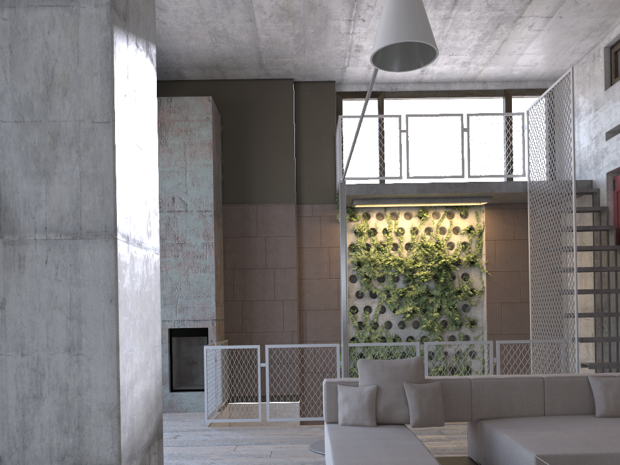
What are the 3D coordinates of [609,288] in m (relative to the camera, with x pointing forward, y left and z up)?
(7.53, -4.13, -0.77)

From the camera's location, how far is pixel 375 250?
8.97m

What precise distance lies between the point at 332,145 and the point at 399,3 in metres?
5.40

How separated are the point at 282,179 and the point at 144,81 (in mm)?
6767

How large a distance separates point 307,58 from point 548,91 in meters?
3.37

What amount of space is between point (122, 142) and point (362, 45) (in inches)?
270

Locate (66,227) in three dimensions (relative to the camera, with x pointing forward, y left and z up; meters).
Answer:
(1.73, 0.76, 0.01)

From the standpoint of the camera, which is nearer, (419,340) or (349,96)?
(419,340)

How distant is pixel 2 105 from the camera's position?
178 centimetres

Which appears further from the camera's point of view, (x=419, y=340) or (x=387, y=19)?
(x=419, y=340)

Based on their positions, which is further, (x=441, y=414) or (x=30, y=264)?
(x=441, y=414)

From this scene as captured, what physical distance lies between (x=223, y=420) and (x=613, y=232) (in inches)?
227

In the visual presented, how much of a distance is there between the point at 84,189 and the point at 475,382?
3.73 metres

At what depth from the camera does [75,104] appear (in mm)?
1785

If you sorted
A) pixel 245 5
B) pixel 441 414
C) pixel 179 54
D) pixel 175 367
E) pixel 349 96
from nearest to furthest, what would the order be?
pixel 441 414 < pixel 245 5 < pixel 175 367 < pixel 179 54 < pixel 349 96

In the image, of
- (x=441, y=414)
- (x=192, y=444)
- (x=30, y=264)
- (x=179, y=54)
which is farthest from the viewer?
(x=179, y=54)

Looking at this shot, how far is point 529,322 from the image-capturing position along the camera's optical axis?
28.4 feet

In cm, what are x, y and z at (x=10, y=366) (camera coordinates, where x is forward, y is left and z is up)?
(166, 93, -41)

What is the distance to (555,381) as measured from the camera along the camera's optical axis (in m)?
4.50

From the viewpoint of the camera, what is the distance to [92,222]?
1.73 m

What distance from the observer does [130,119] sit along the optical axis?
6.36 feet

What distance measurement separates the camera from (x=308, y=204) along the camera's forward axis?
897 cm

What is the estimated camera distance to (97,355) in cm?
167
